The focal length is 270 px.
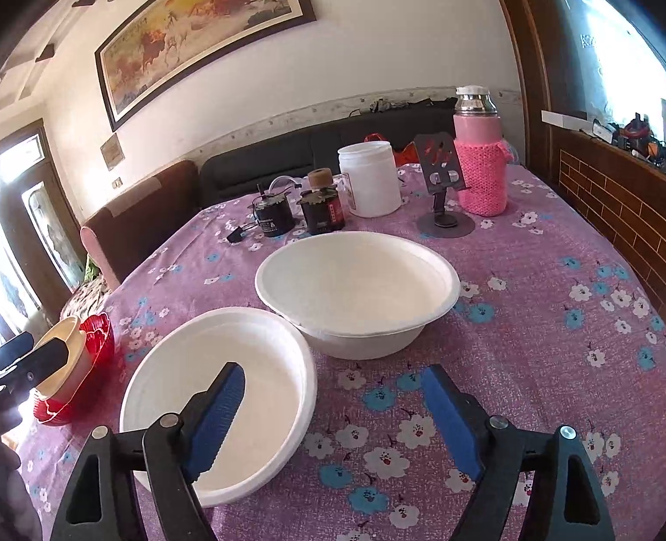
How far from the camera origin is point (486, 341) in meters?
0.18

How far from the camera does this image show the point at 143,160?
1.74m

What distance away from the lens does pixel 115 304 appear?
1.259 ft

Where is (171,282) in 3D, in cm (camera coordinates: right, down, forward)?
(-28.0, 1.5, 40.4)

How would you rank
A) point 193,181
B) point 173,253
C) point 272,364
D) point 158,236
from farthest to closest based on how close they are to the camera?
point 193,181
point 158,236
point 173,253
point 272,364

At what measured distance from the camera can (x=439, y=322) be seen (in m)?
0.21

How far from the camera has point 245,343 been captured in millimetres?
197

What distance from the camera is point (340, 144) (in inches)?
52.25

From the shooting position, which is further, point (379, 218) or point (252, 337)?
point (379, 218)

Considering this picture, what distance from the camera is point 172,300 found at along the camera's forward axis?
13.87 inches

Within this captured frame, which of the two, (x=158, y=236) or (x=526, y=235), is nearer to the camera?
(x=526, y=235)

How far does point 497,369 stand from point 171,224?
5.907 ft

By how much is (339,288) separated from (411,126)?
1313 millimetres

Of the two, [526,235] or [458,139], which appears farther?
[458,139]

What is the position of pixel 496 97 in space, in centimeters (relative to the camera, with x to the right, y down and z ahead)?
(100.7, -110.6, 117.8)

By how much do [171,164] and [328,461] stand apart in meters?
2.29

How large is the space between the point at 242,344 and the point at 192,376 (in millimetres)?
53

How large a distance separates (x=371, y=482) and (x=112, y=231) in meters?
1.55

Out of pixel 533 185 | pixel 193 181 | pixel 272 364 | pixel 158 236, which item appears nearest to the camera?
pixel 272 364

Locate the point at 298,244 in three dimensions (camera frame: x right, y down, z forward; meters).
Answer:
(-0.031, -0.024, 0.244)

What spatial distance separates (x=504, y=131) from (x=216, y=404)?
1.90m

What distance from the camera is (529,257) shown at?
0.792ft

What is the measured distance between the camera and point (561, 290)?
19.3 centimetres
